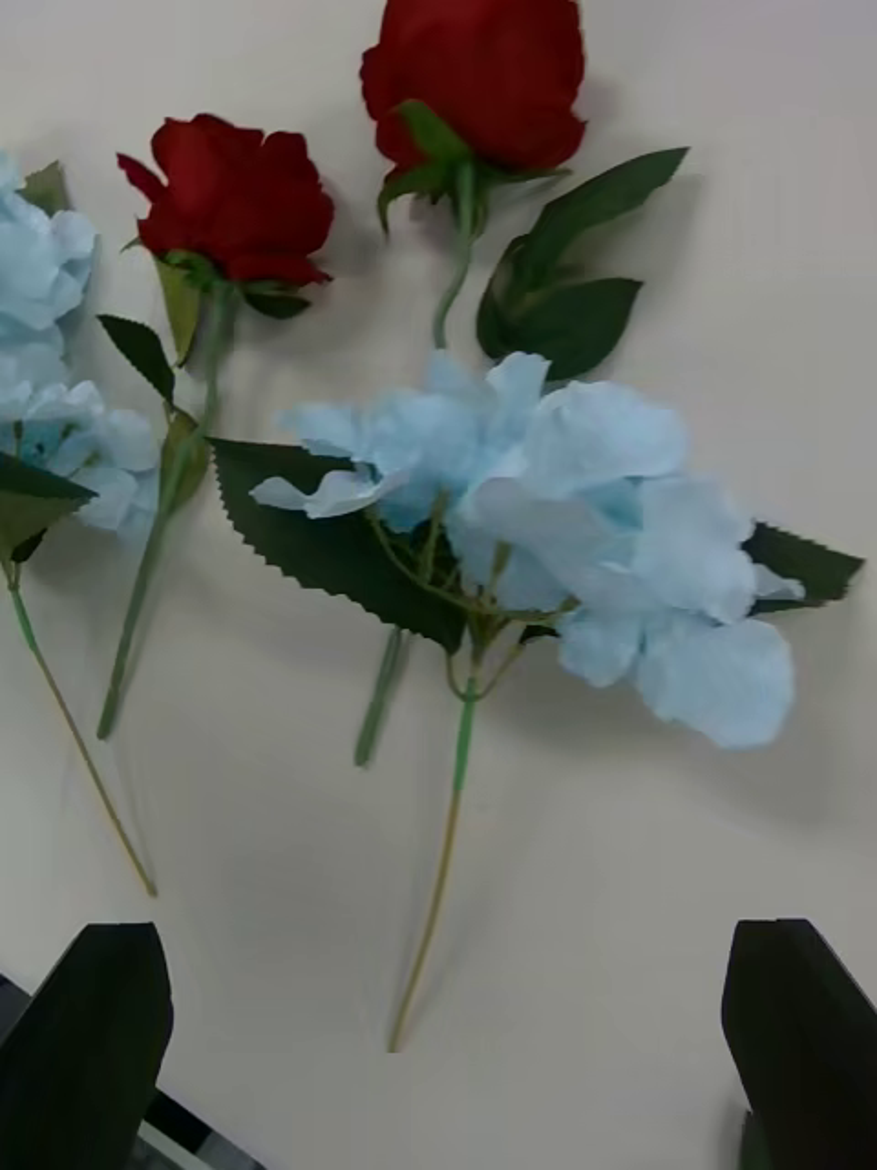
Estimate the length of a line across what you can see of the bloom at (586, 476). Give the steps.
Physical size ≈ 7.5 cm
Opposite edges: (512, 613), (633, 392)
Size in pixels = sqrt((633 - 512)^2 + (613 - 392)^2) = 252 px
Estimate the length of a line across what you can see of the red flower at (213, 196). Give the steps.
Physical size ≈ 8.0 cm
Opposite edges: (142, 190), (333, 207)
Size in pixels = sqrt((333 - 142)^2 + (207 - 190)^2) = 192 px
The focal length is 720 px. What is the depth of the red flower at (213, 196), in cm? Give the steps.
Distance = focal length * physical size / size in pixels = 720 * 8.0 / 192 = 30.0 cm
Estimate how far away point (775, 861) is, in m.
0.25
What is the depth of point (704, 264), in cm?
26.7
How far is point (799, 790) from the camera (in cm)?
24.8
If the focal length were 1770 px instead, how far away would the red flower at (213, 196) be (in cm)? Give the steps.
Distance = focal length * physical size / size in pixels = 1770 * 8.0 / 192 = 73.8 cm
